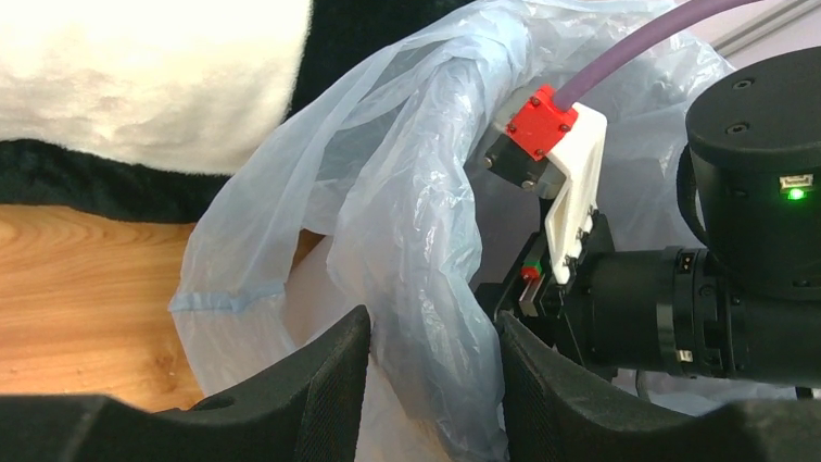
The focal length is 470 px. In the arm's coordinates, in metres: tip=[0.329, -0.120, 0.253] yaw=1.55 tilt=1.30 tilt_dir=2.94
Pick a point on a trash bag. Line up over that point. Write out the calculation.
Trash bag: at (405, 201)
Spot straight below the gripper: (241, 382)
Error right in the picture ≈ -0.024 m, ignoring height (the point only appears right of the landing spot because of the viewpoint)
Error up in the picture ≈ 0.022 m
Picture right, in the arm's axes = (cos(yaw), sin(yaw)) = (cos(1.55), sin(1.55)) = (0.021, 1.000)
Picture up, in the arm's axes = (-sin(yaw), cos(yaw)) = (-1.000, 0.021)
Move = error right × picture right + error up × picture up = -0.024 × (0.021, 1.000) + 0.022 × (-1.000, 0.021) = (-0.023, -0.024) m
Goal = tip + move = (0.329, -0.120) + (-0.023, -0.024) = (0.306, -0.144) m
Distance to move = √((-0.023)² + (-0.024)²) = 0.033 m
Lined up before the move (within 0.02 m)? 0.033 ≥ 0.02, so no
